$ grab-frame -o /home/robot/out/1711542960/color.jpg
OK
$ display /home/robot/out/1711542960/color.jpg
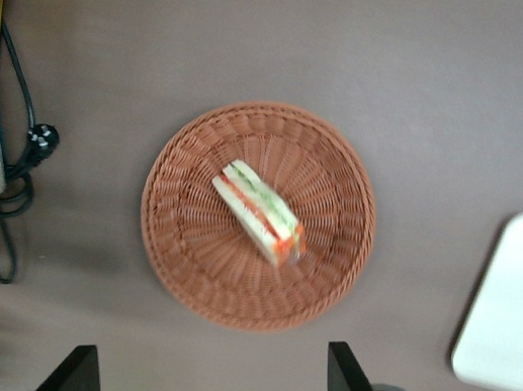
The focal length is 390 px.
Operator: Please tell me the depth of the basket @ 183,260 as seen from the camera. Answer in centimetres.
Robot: Approx. 52.6 centimeters.
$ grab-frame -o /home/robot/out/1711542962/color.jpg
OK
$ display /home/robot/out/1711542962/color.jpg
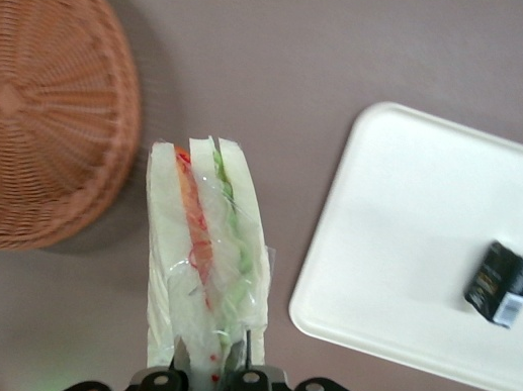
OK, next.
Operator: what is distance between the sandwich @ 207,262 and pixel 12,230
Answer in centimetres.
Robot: Approx. 33.8 centimeters.
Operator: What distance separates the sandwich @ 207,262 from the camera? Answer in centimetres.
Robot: Approx. 15.2 centimeters.
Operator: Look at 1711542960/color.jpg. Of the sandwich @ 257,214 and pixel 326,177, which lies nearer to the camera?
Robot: The sandwich @ 257,214.
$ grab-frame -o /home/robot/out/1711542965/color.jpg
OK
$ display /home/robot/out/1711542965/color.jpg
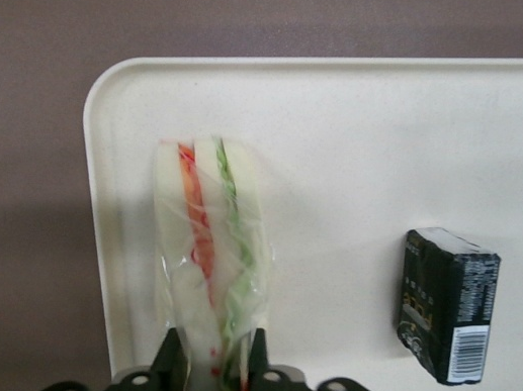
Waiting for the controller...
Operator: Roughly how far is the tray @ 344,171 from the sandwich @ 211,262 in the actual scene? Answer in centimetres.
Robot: Approx. 10.3 centimeters.
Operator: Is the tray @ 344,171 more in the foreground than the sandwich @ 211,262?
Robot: No.
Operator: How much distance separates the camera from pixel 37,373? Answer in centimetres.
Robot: Approx. 24.8 centimeters.
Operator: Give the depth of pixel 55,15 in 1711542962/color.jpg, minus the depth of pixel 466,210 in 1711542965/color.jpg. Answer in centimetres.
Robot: 13.8 centimeters.
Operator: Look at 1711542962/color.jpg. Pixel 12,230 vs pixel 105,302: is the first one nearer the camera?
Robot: Yes.
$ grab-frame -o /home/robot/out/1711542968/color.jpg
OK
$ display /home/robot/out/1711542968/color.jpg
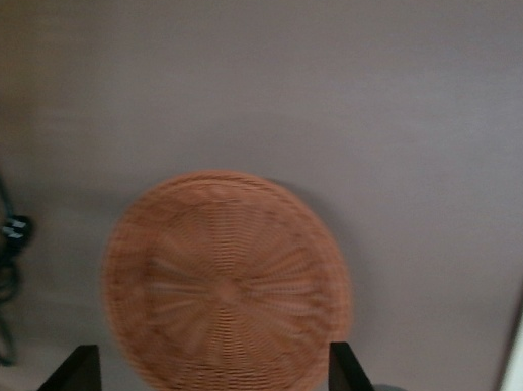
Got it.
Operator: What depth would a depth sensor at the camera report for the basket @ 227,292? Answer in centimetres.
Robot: Approx. 48.5 centimeters.
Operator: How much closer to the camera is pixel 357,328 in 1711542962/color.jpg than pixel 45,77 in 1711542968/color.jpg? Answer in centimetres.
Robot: 6.9 centimeters.
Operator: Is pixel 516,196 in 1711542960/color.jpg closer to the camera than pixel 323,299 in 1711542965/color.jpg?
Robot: No.
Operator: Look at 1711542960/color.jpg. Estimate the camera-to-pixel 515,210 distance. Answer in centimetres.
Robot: Approx. 55.4 centimeters.
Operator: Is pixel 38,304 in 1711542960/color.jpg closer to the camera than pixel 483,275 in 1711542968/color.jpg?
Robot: No.
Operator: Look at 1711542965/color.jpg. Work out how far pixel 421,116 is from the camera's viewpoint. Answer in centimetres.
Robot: Approx. 23.2 centimeters.
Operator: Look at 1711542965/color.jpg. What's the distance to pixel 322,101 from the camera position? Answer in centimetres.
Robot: Approx. 22.7 centimeters.
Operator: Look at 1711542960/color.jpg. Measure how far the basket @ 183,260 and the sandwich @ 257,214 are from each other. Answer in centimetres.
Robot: Approx. 14.8 centimeters.
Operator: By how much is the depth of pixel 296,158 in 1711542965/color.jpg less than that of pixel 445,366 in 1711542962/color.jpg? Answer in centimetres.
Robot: 21.6 centimeters.
